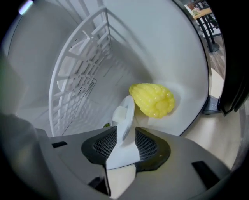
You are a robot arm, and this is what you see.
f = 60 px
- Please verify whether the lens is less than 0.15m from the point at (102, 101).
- no
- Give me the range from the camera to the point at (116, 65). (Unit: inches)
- The point at (116, 65) sits about 7.8in away.
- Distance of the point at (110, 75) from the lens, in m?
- 0.211m.
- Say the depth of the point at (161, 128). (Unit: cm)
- Somewhere near 8.2cm.
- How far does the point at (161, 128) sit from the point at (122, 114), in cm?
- ~9.6cm
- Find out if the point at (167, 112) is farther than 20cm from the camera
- no
